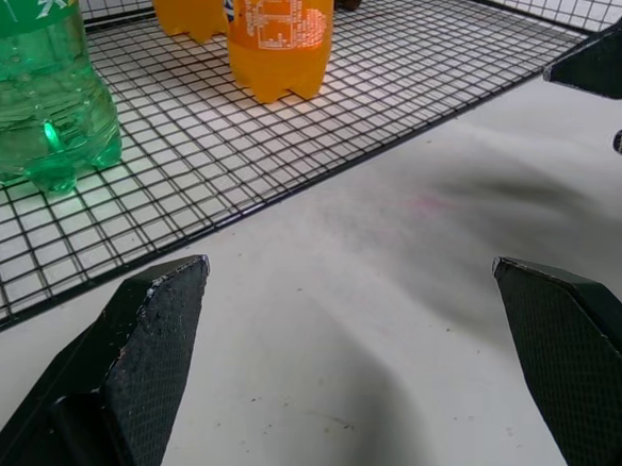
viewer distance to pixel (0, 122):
16.3 cm
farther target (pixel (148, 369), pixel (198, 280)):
pixel (198, 280)
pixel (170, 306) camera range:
8.1 cm
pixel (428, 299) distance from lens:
15.1 cm
